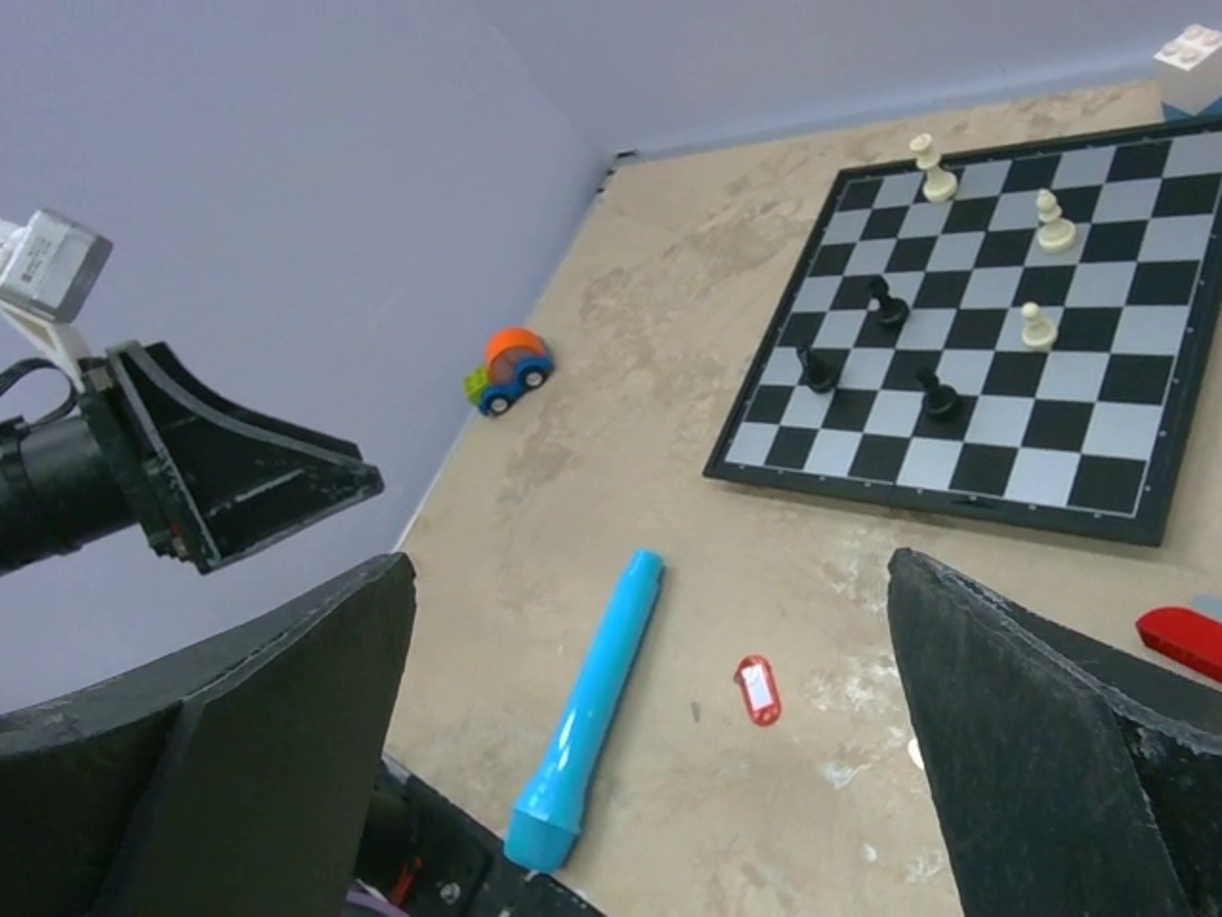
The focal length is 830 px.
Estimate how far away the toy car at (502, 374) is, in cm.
88.3
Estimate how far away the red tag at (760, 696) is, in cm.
54.9
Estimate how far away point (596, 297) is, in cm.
90.7
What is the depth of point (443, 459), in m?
0.98
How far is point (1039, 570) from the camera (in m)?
0.49
